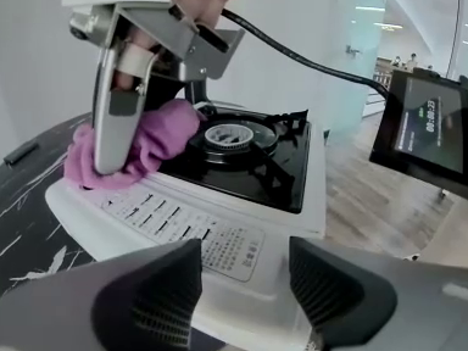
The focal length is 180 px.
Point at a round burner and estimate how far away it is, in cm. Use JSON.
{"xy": [223, 135], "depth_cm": 26.5}
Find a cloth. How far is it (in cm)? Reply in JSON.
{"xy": [163, 133], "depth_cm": 16.4}
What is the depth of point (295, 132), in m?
0.276
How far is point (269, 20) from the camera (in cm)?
104.5
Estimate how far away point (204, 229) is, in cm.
12.1
